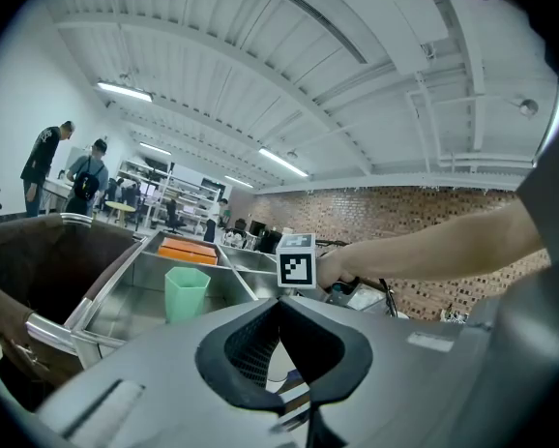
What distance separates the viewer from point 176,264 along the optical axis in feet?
0.815

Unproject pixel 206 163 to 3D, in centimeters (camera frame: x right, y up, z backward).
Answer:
(-227.5, 190.7, -403.6)

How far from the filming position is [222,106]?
76.84 inches

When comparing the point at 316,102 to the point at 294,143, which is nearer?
the point at 316,102

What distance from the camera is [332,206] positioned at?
3.007 metres

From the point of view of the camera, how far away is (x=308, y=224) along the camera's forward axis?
3.352m

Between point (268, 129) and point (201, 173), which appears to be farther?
point (201, 173)

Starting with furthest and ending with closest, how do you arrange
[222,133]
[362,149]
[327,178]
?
[327,178], [222,133], [362,149]

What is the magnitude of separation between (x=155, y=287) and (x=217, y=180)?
4.692 m

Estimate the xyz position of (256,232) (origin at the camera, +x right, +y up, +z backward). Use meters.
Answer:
(-0.664, -0.259, -4.231)

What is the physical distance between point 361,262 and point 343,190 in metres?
3.013

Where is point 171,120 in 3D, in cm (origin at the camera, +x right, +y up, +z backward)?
(-253.3, 245.0, -248.2)

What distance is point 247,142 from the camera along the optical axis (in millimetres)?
2772

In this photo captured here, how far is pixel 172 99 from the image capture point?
5.851ft

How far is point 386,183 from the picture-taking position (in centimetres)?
215.9

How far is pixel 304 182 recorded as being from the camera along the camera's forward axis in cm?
377.2

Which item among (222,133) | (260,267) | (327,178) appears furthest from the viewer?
(327,178)

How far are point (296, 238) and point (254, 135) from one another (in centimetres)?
305.7

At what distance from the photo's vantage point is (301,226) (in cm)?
350.3

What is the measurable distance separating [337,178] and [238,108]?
7.865ft

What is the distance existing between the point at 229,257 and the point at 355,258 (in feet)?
1.459

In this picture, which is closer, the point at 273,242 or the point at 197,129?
the point at 273,242

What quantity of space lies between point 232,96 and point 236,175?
9.528 feet
